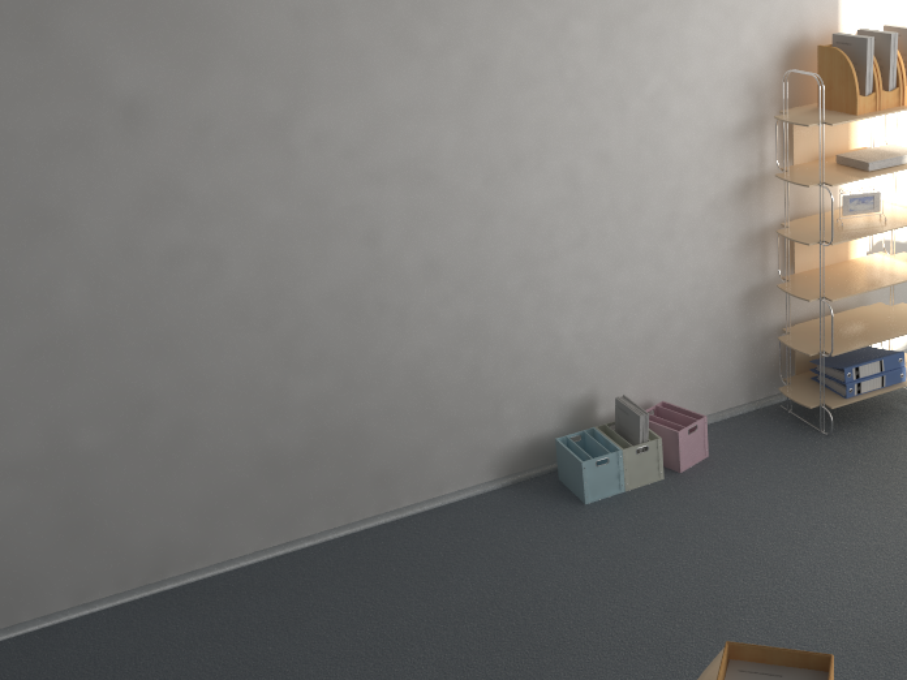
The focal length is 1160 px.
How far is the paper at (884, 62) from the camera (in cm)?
476.9
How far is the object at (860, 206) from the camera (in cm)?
491.2
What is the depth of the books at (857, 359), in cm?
518.1
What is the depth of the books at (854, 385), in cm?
519.2
